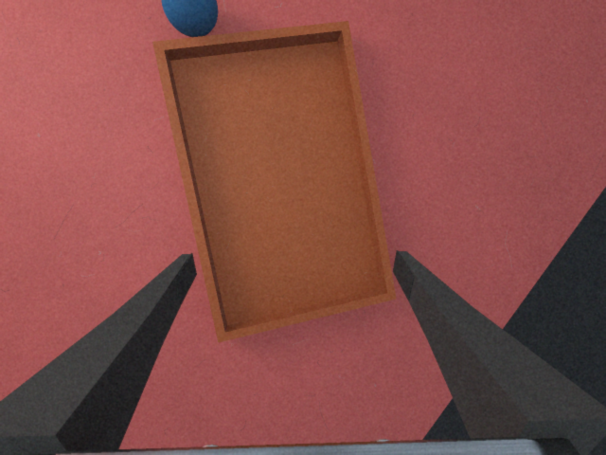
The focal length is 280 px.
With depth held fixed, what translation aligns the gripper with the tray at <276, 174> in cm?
1.5 cm to the left; 1.1 cm up
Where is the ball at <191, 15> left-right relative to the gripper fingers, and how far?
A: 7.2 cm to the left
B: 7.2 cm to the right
A
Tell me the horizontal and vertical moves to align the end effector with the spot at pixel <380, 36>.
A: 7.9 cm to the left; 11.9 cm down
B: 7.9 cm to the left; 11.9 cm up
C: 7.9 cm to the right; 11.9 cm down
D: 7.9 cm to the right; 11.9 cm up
D
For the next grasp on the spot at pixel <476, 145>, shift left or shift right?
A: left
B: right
B
